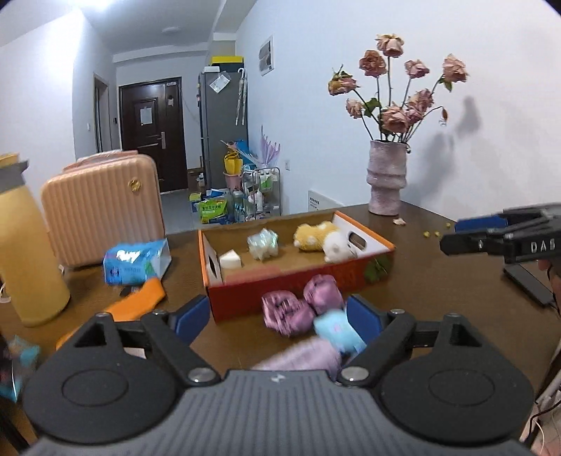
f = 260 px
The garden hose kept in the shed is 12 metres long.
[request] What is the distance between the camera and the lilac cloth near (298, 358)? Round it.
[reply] Close to 24 cm.
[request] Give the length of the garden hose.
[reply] The garden hose is 12 metres long.
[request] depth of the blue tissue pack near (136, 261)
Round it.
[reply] About 45 cm from the camera.
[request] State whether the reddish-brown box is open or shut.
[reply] Open, with things inside
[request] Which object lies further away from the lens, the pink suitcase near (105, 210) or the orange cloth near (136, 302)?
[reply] The pink suitcase, by depth.
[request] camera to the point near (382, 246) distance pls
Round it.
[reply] Roughly 46 cm from the viewpoint.
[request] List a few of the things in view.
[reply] Flowers in a vase, a reddish-brown box, a dark door, purple bundles
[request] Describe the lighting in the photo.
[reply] The room is brightly and evenly lit.
